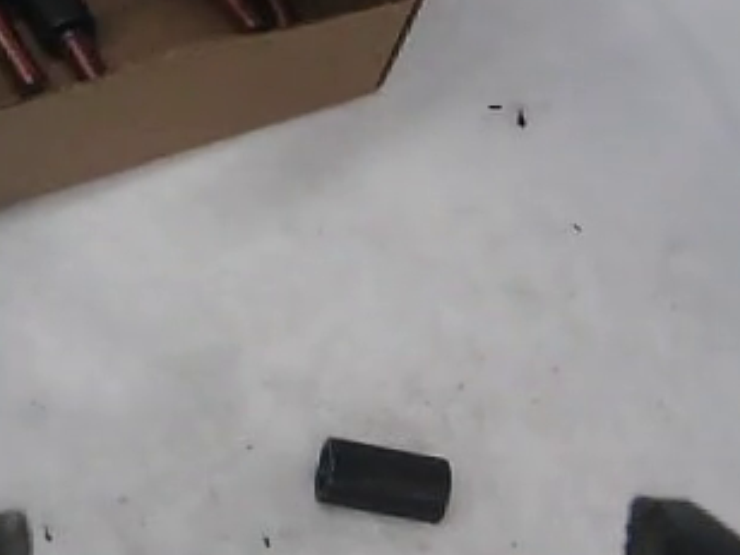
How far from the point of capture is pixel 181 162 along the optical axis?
0.357m

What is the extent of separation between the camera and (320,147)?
37.4 centimetres

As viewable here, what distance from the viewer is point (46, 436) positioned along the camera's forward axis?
30.5 cm

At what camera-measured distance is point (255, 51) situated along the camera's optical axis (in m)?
0.326

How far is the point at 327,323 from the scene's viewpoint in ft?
1.129

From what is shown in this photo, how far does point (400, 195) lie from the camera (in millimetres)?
374

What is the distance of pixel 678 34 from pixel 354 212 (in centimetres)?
15.9

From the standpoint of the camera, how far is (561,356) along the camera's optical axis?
0.362 m

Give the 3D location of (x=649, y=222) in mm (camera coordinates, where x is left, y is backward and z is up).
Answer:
(-93, -399, 18)

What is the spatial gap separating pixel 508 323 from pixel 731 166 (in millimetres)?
115

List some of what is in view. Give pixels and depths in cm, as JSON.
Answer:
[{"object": "loose black sleeve", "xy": [383, 481], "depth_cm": 30.8}, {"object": "box", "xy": [150, 102], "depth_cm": 32.0}]

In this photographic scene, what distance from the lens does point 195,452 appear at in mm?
314

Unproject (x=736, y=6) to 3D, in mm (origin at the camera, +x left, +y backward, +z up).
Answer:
(-140, -462, 104)

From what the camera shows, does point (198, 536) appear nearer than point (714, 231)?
Yes

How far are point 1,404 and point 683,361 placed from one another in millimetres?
205

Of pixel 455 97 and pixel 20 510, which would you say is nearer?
pixel 20 510

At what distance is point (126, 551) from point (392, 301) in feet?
0.356
